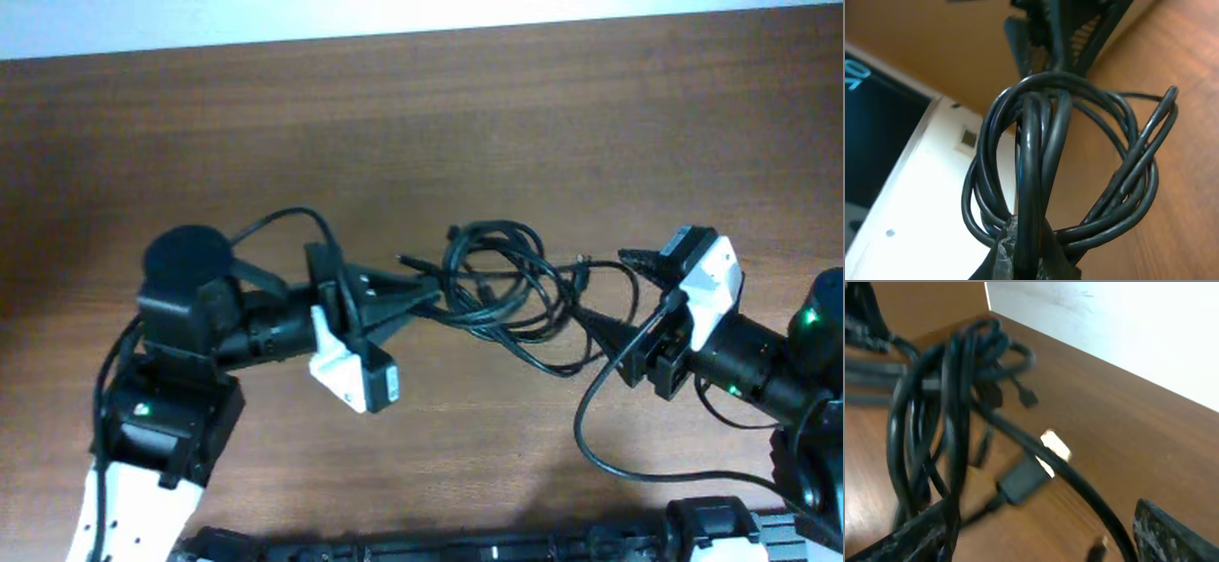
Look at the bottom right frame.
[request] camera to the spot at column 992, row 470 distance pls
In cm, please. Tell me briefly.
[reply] Estimated at 50.3 centimeters.
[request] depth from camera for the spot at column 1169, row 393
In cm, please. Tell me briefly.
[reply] That's 62.1 centimeters.
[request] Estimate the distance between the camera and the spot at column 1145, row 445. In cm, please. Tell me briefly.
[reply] Looks like 51.3 centimeters.
